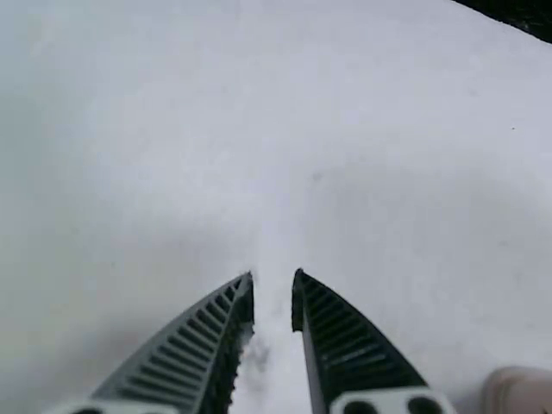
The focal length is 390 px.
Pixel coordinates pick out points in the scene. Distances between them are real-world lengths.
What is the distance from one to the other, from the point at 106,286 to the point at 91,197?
42 millimetres

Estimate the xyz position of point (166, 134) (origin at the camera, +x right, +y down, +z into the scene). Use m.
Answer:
(-0.055, -0.035, 0.195)

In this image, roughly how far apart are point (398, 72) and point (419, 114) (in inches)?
1.24

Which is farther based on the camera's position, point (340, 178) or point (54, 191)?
point (340, 178)

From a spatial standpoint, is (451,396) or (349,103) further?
(349,103)

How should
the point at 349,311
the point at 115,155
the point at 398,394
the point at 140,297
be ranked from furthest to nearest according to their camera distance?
the point at 115,155 > the point at 140,297 > the point at 349,311 > the point at 398,394

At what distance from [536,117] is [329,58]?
0.133m

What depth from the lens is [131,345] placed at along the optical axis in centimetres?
15.4

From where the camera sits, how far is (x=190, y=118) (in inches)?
7.93

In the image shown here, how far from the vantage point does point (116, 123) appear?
0.193 m

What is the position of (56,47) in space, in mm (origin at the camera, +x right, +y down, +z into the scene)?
(-116, -84, 206)

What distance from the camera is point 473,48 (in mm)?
256

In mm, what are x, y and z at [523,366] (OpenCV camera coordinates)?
(111, 72, 173)

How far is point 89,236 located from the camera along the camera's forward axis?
16.9 centimetres

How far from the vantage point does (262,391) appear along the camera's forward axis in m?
0.155

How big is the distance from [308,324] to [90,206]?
0.393ft

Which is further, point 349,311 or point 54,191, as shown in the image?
point 54,191

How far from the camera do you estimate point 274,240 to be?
7.14 inches

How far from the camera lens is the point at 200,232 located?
0.582ft

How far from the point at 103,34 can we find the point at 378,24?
0.166 metres

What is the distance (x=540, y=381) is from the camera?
0.152m

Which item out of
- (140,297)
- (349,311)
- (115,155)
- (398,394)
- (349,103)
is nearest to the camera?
(398,394)

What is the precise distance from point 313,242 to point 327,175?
3.8cm
